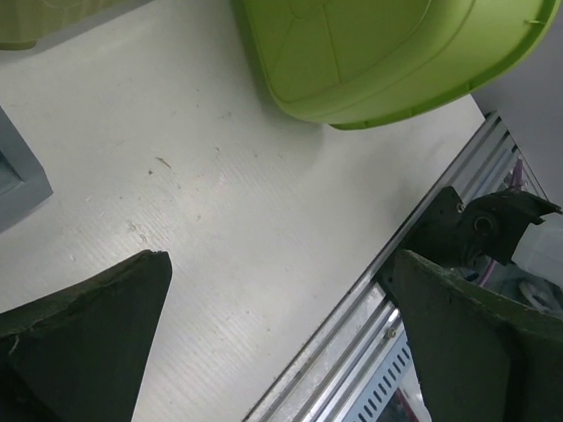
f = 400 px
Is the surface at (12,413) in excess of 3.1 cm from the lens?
yes
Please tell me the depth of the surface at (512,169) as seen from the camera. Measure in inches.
26.3 in
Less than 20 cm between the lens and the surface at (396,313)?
no
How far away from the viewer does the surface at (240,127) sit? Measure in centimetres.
41.5 cm
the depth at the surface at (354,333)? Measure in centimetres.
44.8 cm
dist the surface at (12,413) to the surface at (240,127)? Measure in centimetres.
36.8 cm
